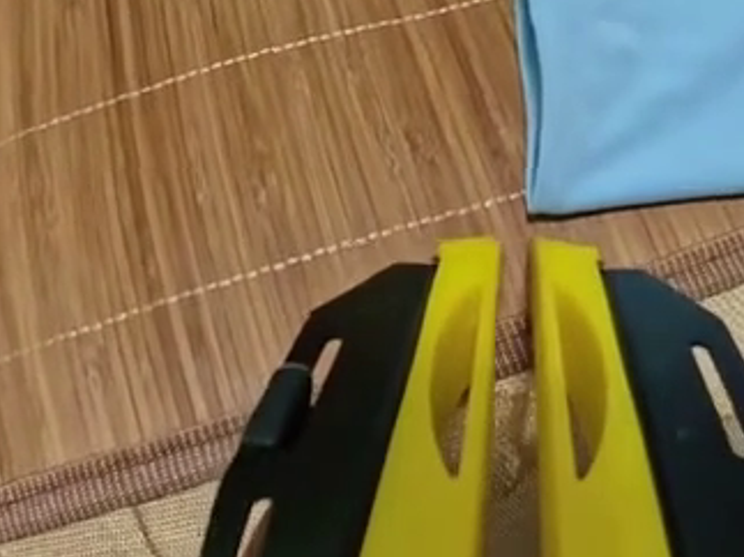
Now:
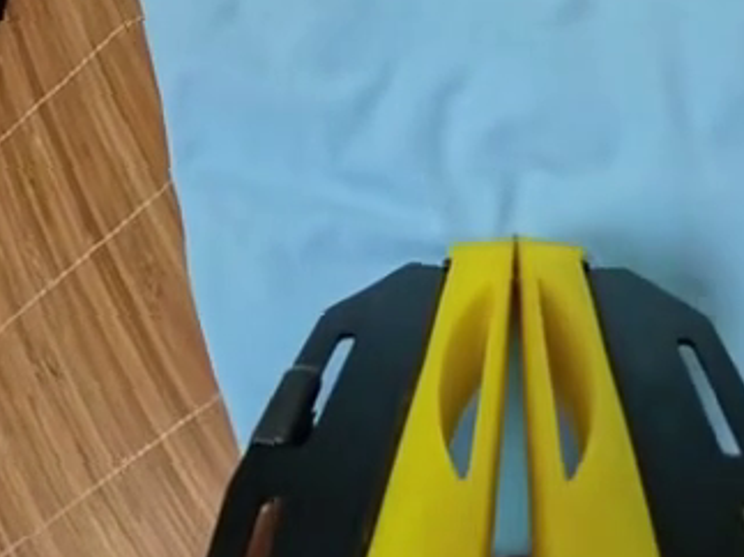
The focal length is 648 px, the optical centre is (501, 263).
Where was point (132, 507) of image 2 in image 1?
[342, 65]
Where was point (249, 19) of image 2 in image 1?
out of view
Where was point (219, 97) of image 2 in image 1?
out of view
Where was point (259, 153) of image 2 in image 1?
out of view
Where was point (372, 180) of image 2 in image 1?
out of view
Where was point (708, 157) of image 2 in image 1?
out of view
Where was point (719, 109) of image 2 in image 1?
out of view
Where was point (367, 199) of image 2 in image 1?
out of view
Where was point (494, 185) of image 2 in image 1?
out of view
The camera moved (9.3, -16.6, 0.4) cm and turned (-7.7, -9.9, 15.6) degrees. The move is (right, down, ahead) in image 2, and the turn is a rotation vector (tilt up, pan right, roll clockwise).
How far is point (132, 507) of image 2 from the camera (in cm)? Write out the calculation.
In image 1: (342, 65)
Lens distortion: too large to triangulate
Estimated depth: about 19.7 cm
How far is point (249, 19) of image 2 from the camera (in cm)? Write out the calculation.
In image 1: out of view, so can't triangulate
Estimated depth: about 19.1 cm
